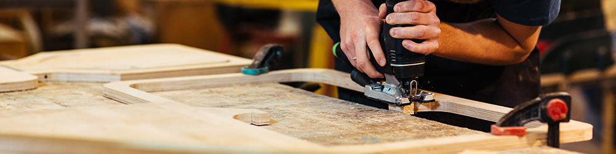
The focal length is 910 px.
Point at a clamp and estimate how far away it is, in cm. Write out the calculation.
Position in the image: (539, 112)
Edges: (491, 129), (570, 107)
Size in the image = √((570 - 491)² + (129 - 107)²) = 82 px
Real size ≈ 15.0 cm
Depth = focal length · real size / size in the image = 910 · 15.0 / 82 = 166.5 cm
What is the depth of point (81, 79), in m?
2.322
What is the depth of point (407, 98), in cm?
192.5
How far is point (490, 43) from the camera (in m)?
2.151
